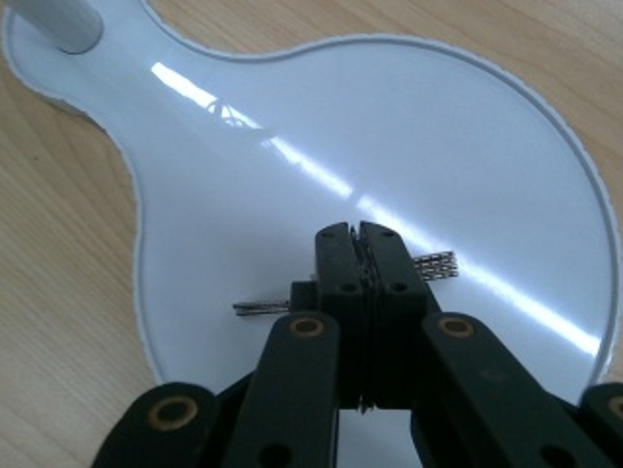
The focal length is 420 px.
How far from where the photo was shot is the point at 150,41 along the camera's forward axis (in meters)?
0.162

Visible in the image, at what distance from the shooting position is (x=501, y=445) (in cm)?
4.6

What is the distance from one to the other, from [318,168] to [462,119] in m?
0.055

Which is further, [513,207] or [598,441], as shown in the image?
[513,207]

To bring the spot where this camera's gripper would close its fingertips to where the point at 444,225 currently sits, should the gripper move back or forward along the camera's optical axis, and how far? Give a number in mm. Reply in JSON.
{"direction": "forward", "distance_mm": 37}

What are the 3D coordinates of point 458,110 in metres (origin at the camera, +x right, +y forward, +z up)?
(0.053, 0.152, 0.045)

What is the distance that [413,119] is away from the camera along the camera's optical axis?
153mm

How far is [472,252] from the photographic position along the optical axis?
148 mm

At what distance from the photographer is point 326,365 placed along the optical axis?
0.205 feet

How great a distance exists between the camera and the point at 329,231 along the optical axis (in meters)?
0.120

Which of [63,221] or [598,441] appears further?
[63,221]

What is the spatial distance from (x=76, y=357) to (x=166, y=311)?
4.7 cm

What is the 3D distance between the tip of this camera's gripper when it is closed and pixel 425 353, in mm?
45

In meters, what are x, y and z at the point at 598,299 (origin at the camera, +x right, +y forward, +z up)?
(0.099, 0.143, -0.022)

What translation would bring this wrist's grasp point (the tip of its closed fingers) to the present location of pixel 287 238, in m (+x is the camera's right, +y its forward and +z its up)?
(-0.019, 0.040, 0.005)

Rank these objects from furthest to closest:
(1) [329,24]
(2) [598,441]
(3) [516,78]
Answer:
1. (1) [329,24]
2. (3) [516,78]
3. (2) [598,441]

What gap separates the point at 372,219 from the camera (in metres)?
0.152

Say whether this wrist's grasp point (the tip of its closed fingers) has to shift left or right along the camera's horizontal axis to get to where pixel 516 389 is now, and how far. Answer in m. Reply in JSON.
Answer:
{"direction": "right", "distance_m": 0.017}

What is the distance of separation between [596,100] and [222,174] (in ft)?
0.475

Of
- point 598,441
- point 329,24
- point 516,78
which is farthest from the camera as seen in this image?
point 329,24

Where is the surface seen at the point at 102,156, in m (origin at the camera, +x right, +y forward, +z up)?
(-0.084, 0.171, 0.031)

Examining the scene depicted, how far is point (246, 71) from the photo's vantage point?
0.158 m

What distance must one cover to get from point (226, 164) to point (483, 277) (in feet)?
0.329

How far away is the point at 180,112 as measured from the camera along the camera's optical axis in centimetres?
15.8

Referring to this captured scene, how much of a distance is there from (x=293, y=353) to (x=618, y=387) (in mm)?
46

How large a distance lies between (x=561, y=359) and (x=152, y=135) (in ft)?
0.542

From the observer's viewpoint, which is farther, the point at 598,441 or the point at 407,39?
the point at 407,39
